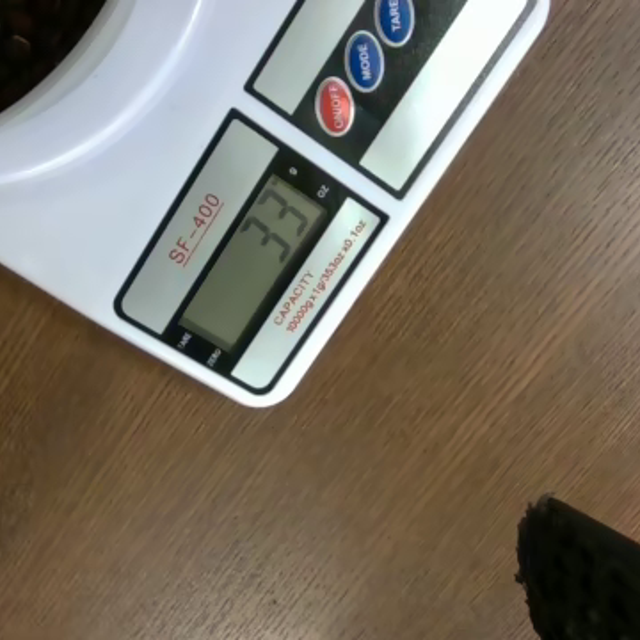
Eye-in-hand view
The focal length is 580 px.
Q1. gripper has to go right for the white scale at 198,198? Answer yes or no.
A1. No

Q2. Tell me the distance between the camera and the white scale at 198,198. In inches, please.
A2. 6.5 inches

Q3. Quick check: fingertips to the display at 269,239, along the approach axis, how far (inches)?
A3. 3.7 inches

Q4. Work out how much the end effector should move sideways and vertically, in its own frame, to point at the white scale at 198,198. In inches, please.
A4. 0.7 inches to the left, then 1.2 inches up

